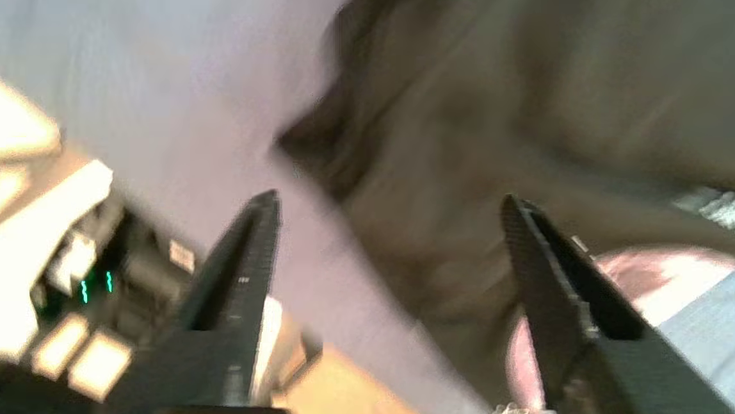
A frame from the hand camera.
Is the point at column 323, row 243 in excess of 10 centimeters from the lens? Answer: Yes
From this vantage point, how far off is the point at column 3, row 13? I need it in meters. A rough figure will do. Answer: 0.19 meters or so.
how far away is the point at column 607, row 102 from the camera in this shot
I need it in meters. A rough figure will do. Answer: Approximately 0.20 meters.
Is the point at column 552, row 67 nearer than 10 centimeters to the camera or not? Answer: No
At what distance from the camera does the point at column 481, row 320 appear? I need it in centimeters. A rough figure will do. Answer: Estimated at 25 centimeters.
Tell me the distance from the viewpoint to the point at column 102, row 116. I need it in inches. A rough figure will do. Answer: I'd say 8 inches.
